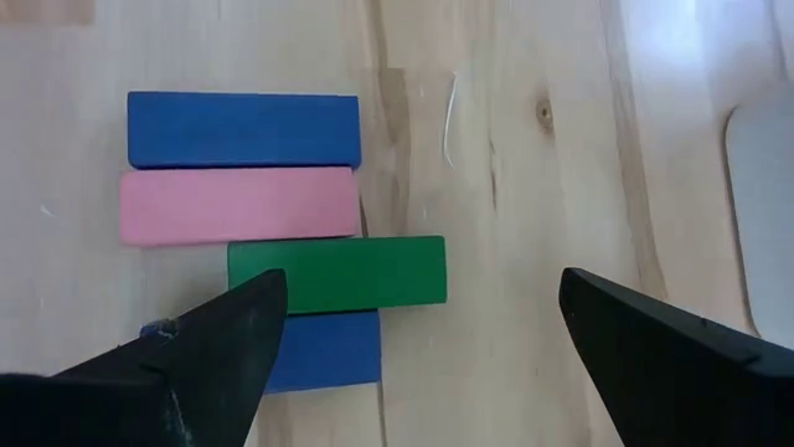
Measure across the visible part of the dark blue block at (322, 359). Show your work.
Real size ≈ 2.4 cm
Edges: (319, 314), (324, 386)
Apparent size = √((324 − 319)² + (386 − 314)²) = 72 px
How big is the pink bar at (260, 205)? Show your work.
Real size ≈ 7.5 cm
Edges: (119, 208), (357, 203)
Apparent size = √((357 − 119)² + (208 − 203)²) = 238 px
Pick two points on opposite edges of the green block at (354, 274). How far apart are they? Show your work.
Real size ≈ 7.3 cm
Edges: (228, 279), (445, 271)
Apparent size = √((445 − 228)² + (279 − 271)²) = 217 px
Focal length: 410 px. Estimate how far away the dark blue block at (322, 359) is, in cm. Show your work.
Distance = focal length × real size / apparent size = 410 × 2.4 / 72 = 13.7 cm
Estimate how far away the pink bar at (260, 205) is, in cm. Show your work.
Distance = focal length × real size / apparent size = 410 × 7.5 / 238 = 12.9 cm
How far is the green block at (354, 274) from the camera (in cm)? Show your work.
Distance = focal length × real size / apparent size = 410 × 7.3 / 217 = 13.8 cm
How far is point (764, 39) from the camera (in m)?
0.207
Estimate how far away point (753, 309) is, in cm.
18.5
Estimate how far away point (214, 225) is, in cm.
13.0
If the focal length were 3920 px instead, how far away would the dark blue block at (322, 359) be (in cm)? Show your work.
Distance = focal length × real size / apparent size = 3920 × 2.4 / 72 = 130.7 cm
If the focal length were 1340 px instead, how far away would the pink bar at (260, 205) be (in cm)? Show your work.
Distance = focal length × real size / apparent size = 1340 × 7.5 / 238 = 42.2 cm
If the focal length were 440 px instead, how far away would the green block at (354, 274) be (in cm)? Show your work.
Distance = focal length × real size / apparent size = 440 × 7.3 / 217 = 14.8 cm
